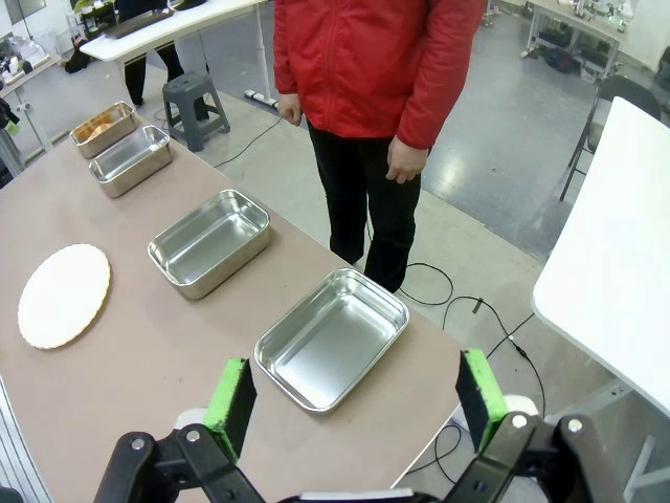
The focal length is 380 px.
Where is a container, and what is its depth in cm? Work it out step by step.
Location: (321, 348)
Endpoints: (282, 389), (379, 286)
Size in the image = sqrt((379 - 282)^2 + (389 - 286)^2) = 141 px
Physical size: about 18.7 cm
Depth = focal length * physical size / size in the image = 380 * 18.7 / 141 = 50.4 cm
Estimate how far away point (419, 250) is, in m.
1.713
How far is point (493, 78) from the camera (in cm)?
282.7
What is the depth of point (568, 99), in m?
2.671
